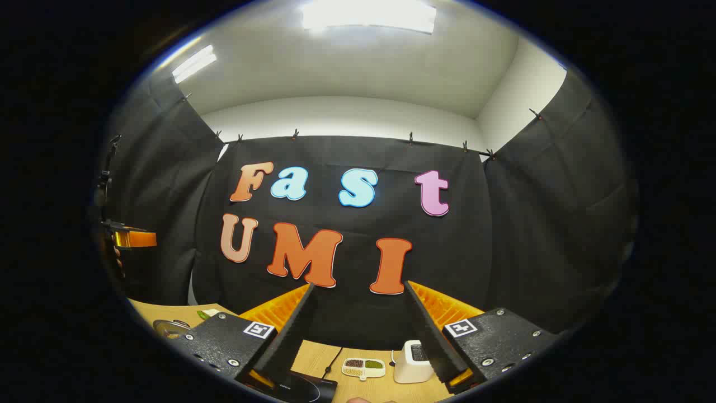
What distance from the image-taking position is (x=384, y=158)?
0.993m

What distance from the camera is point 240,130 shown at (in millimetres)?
2172

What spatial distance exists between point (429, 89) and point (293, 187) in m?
2.515

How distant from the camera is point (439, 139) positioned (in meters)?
2.120

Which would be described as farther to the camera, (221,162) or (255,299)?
(221,162)

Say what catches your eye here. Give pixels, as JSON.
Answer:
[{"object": "small tray", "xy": [363, 366]}]

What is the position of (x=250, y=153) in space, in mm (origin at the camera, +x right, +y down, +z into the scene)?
(-789, -432, 1071)

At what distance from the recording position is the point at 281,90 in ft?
7.223

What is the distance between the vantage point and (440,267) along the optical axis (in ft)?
2.392

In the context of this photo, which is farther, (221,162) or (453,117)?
(453,117)

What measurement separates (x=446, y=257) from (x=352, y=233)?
1.530 feet

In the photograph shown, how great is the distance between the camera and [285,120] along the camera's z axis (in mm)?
2213

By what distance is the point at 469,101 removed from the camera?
1920 mm

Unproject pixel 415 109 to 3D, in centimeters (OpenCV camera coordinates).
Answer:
(86.4, -169.5, 232.3)

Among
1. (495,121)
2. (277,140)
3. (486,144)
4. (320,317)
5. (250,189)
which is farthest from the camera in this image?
(486,144)

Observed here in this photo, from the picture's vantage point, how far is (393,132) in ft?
7.100

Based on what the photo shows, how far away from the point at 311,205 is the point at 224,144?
3.652 feet

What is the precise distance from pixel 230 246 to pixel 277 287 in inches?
15.34
